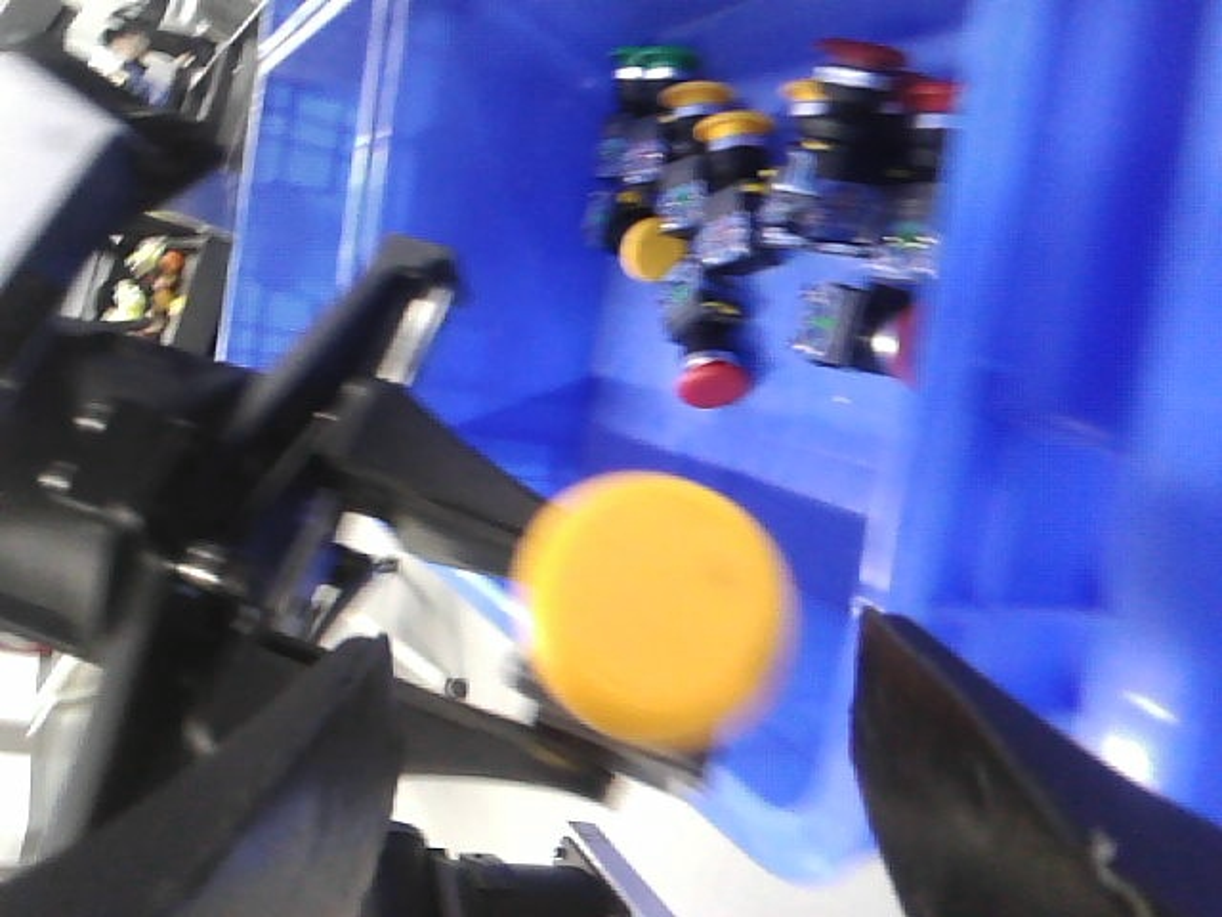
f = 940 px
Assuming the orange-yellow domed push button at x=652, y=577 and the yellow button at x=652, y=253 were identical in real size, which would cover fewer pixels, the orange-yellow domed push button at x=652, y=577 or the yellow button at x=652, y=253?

the yellow button

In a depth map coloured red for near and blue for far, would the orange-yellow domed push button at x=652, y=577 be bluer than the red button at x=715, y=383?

no

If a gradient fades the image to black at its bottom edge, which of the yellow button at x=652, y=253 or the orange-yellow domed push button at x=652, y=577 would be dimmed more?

the orange-yellow domed push button

